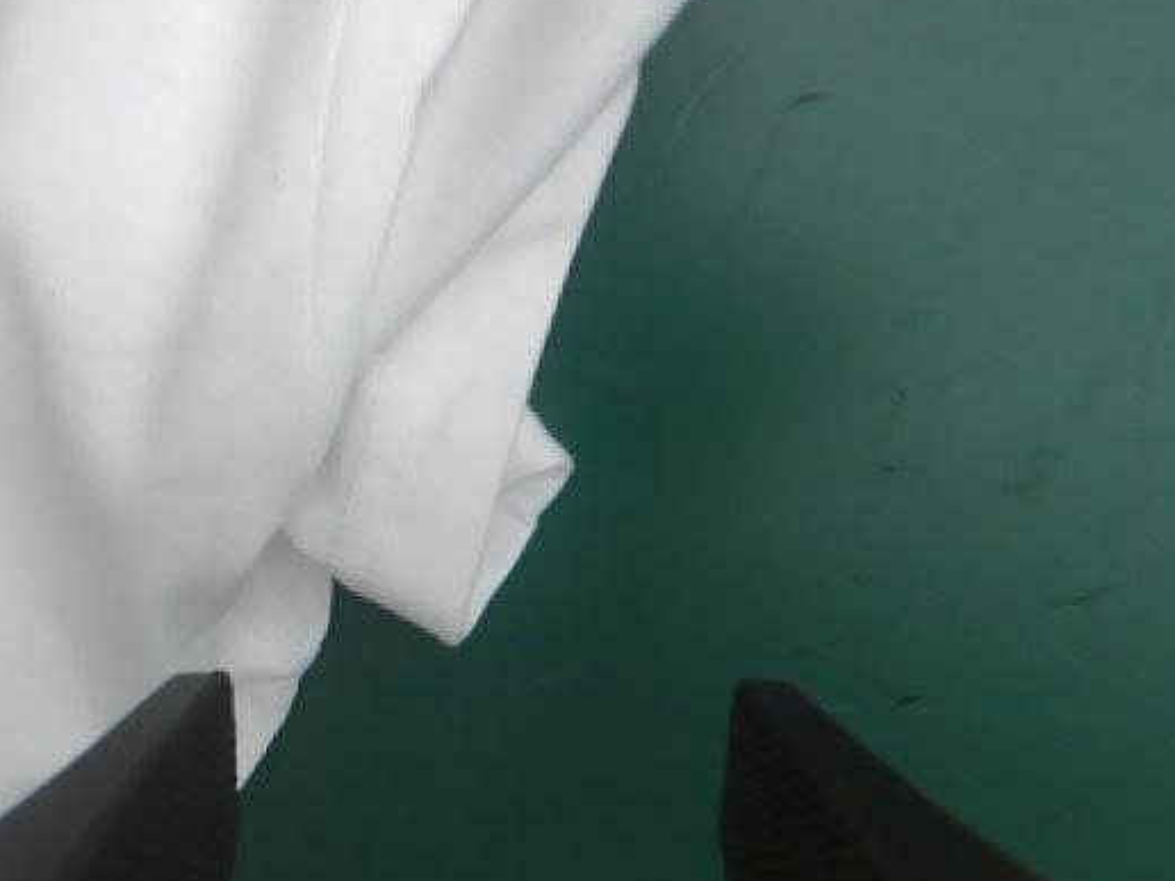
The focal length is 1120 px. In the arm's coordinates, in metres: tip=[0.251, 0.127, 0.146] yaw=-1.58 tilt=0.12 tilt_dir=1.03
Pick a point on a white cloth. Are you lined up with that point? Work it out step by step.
White cloth: pixel (155, 276)
Going straight down, the gripper lands at: (516, 548)
Offset right in the image ≈ -0.054 m
Offset up in the image ≈ 0.043 m
Image right, in the arm's axes = (cos(yaw), sin(yaw)) = (cos(-1.58), sin(-1.58)) = (-0.009, -1.000)
Image up, in the arm's axes = (-sin(yaw), cos(yaw)) = (1.000, -0.009)
Move = offset right * image right + offset up * image up = -0.054 * (-0.009, -1.000) + 0.043 * (1.000, -0.009) = (0.043, 0.054) m
New position = tip + move = (0.251, 0.127) + (0.043, 0.054) = (0.294, 0.181) m
Length of the move = sqrt(0.043^2 + 0.054^2) = 0.069 m
Lined up (within 0.02 m)? 0.069 >= 0.02, so no
